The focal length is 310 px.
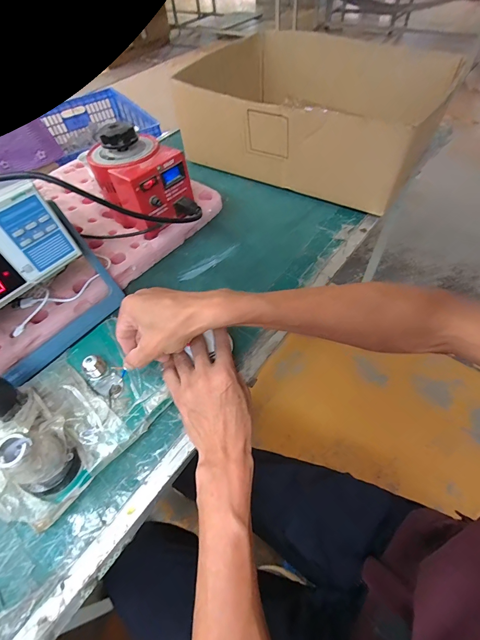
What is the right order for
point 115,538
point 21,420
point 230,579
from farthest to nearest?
point 21,420, point 115,538, point 230,579

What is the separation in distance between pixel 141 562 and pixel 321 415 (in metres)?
0.733

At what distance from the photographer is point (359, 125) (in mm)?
477

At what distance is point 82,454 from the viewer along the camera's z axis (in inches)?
13.09

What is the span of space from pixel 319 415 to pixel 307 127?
86.5 centimetres

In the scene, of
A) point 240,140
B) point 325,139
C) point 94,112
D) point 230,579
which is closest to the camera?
point 230,579

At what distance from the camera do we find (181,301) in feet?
1.043

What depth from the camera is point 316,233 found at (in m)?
0.552

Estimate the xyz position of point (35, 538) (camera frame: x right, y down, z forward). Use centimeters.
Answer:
(-20.7, 22.1, 31.2)

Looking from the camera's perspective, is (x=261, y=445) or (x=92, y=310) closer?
(x=92, y=310)

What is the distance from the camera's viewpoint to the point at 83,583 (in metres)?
0.285

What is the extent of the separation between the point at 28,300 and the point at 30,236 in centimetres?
12.5

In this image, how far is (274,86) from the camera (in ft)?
2.643

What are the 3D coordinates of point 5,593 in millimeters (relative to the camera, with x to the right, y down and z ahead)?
(-219, 255, 288)

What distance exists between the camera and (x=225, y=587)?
258mm

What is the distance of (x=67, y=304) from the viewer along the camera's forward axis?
0.449 meters

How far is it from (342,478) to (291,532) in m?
0.116

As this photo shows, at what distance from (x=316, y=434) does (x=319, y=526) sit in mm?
614

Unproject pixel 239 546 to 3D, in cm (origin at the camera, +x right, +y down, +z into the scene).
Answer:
(-0.1, 20.2, 27.5)

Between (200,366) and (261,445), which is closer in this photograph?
(200,366)

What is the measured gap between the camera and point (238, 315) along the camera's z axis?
31.2 centimetres

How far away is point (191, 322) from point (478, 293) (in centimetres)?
162.2

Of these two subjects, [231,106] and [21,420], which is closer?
[21,420]
